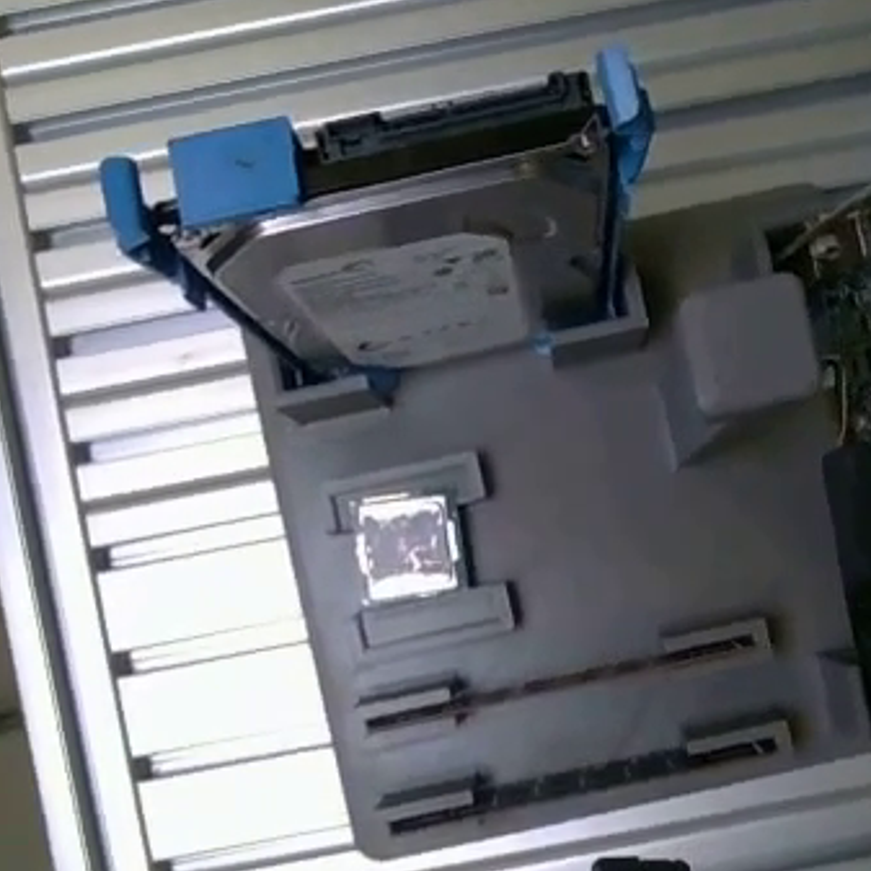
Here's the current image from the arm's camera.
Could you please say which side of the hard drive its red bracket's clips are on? The bracket is blue, not red; its clips are on both sides.
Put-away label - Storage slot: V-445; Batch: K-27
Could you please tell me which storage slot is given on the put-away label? The storage slot on the label is V-445.
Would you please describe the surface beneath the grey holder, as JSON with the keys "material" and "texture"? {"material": "metal", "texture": "ridged, with parallel grooves"}
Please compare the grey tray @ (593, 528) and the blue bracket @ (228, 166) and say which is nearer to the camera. blue bracket
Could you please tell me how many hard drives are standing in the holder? There is one hard drive standing in the holder.
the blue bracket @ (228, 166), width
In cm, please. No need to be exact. 3
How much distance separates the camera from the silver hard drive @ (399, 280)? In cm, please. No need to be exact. 27
